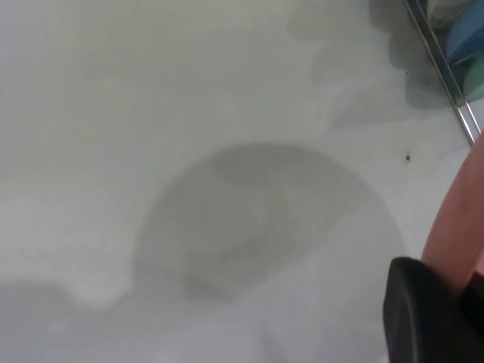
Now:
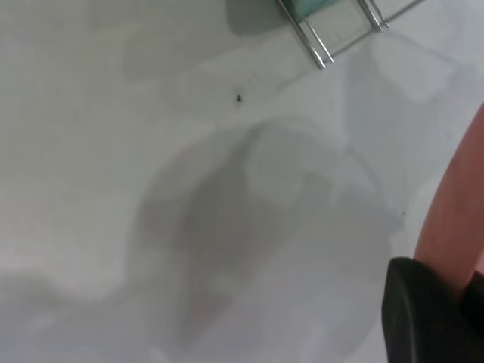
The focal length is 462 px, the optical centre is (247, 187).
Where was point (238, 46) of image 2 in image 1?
[410, 117]
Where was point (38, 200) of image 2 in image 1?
[258, 206]
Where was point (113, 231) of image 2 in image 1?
[303, 244]
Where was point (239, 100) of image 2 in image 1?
[407, 159]
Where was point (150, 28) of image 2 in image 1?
[349, 92]
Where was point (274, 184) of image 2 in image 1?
[425, 236]
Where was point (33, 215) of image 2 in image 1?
[253, 217]
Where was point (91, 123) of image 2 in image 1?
[300, 156]
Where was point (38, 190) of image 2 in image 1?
[259, 199]
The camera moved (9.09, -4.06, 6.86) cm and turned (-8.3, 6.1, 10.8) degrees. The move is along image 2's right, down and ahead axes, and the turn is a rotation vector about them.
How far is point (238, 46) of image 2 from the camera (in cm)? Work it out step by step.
In image 1: (410, 117)
Lens distortion: small
Without the rotation = (410, 117) rotated by (8.3, -6.1, -10.8) degrees = (339, 25)
Parallax in x = 339 - 238 = 101 px
Pixels from centre = 339 - 247 = 92 px
Depth = (focal length * move right - pixels from centre * move ahead) / parallax = (462 * 9.09 - 92 * 6.86) / 101 = (4199.58 - 631.12) / 101 = 3568.46 / 101 = 35.3 cm
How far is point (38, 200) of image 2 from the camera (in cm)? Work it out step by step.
In image 1: (258, 206)
Lens distortion: small
Without the rotation = (258, 206) rotated by (8.3, -6.1, -10.8) degrees = (206, 141)
Parallax in x = 206 - 38 = 168 px
Pixels from centre = 206 - 247 = -41 px
Depth = (focal length * move right - pixels from centre * move ahead) / parallax = (462 * 9.09 - (-41) * 6.86) / 168 = (4199.58 - (-281.26)) / 168 = 4480.84 / 168 = 26.7 cm
